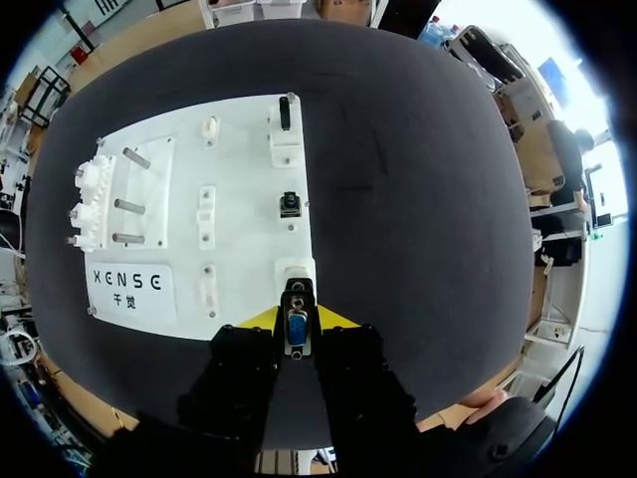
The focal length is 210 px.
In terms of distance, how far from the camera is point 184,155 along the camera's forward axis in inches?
7.13

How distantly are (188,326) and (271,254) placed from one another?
0.112 m

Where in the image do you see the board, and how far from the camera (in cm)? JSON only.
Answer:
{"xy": [250, 250], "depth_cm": 18.0}

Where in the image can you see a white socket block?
[296,272]

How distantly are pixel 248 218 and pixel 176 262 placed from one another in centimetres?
8.3

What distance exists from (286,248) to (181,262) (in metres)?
0.101

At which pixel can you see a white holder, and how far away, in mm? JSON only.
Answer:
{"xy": [286, 145], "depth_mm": 171}

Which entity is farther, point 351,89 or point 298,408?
point 351,89

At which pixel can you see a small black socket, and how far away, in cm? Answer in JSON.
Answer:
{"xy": [290, 204], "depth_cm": 16.2}

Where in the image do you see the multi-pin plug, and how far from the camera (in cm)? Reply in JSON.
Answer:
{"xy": [297, 332], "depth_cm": 9.6}

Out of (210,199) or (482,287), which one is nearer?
(210,199)

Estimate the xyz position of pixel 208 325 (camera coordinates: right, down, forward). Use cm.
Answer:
(-9.3, 8.8, 17.0)

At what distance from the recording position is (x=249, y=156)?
0.187 meters

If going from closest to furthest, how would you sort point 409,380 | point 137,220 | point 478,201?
point 137,220
point 409,380
point 478,201

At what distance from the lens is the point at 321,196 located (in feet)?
0.652

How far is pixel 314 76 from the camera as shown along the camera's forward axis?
211 millimetres

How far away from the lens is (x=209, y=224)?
6.94 inches

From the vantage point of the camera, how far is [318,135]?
204 millimetres

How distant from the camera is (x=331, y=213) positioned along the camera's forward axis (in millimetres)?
198

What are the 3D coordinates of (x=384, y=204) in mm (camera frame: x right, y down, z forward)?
(80, -29, 204)

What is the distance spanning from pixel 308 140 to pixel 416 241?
0.156m

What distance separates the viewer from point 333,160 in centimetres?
20.3
